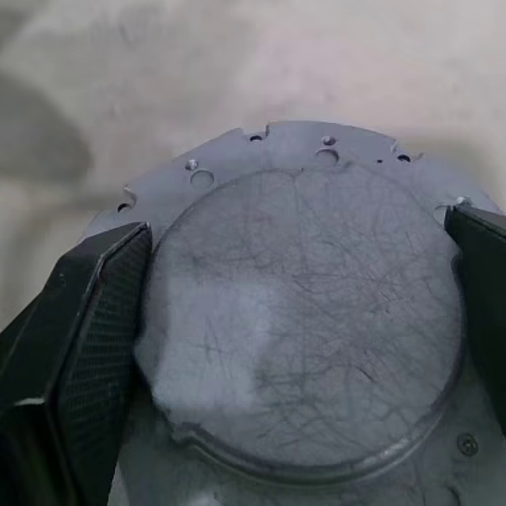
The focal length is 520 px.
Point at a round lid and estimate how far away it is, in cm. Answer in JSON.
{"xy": [299, 350], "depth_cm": 8.4}
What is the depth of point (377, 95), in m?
0.172
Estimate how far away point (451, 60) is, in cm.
17.6
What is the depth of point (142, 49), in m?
0.202
